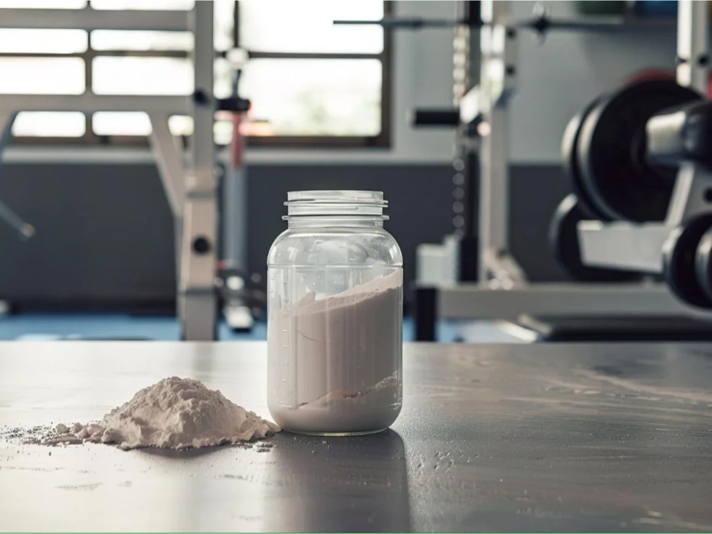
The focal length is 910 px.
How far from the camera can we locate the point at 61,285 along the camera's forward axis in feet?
17.7

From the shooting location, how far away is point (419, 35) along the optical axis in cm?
548

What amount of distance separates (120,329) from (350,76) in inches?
82.2

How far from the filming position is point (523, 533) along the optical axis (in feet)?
1.16

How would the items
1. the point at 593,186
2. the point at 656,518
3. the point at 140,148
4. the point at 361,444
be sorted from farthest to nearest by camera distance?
the point at 140,148
the point at 593,186
the point at 361,444
the point at 656,518

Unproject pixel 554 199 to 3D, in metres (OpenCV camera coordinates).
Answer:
(1.22, -0.42, 5.60)

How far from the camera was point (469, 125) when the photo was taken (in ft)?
11.1

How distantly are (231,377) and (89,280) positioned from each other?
4.82 meters

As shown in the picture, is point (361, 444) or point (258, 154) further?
point (258, 154)

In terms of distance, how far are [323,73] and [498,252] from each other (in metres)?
2.42

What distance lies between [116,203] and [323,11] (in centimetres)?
168

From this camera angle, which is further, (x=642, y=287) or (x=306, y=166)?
(x=306, y=166)

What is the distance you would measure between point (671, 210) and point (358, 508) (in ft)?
6.48

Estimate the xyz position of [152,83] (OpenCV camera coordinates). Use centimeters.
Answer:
(-120, -108, 539)

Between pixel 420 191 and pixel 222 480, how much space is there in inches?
203

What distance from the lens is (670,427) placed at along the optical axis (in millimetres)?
583

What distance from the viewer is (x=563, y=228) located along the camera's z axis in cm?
318

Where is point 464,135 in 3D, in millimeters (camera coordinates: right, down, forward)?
(408, -496, 3447)

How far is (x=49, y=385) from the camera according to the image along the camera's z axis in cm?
75

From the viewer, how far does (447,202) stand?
5.54 metres

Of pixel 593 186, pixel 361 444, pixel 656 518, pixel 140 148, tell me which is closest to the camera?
pixel 656 518

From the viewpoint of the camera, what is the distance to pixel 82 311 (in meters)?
5.39

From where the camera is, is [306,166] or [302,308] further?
[306,166]
